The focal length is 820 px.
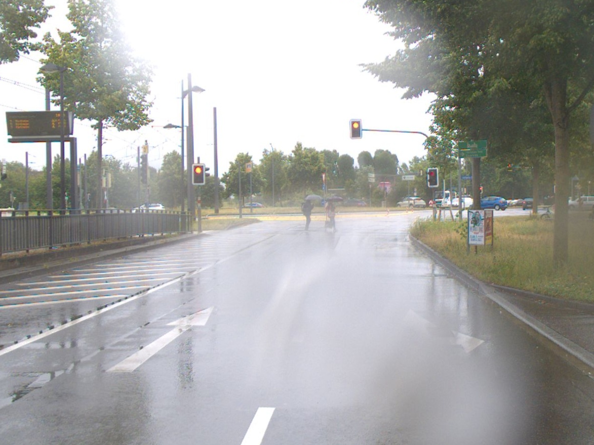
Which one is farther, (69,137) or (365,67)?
(365,67)

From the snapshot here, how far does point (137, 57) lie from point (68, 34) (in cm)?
241

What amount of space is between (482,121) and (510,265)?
8.43 meters

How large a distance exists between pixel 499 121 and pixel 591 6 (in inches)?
375

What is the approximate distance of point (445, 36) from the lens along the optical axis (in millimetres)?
16202

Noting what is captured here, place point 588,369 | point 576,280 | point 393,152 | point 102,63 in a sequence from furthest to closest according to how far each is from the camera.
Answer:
point 393,152 > point 102,63 > point 576,280 > point 588,369

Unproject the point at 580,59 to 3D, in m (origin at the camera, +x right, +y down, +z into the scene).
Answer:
(5.11, -2.80, 14.32)

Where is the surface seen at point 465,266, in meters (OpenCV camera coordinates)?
(3.84, 0.95, 18.39)

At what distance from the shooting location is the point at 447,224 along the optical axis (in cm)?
3328

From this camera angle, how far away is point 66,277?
56.6 feet

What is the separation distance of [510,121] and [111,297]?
13695mm

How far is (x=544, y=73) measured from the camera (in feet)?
46.7

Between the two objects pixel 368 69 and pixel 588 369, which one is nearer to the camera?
pixel 588 369

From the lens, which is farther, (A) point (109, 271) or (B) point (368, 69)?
(B) point (368, 69)

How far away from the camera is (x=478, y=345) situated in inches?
352

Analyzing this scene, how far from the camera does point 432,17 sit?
1671cm

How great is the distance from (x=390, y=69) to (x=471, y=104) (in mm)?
2830

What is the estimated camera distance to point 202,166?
39.9m

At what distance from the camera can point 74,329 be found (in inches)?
411

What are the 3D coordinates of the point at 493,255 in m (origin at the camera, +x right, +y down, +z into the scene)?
(4.50, 0.72, 18.46)

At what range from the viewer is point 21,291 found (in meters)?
14.8

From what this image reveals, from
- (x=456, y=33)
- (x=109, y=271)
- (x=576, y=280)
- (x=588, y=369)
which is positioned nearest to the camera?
(x=588, y=369)

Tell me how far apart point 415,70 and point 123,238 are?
10.6 m
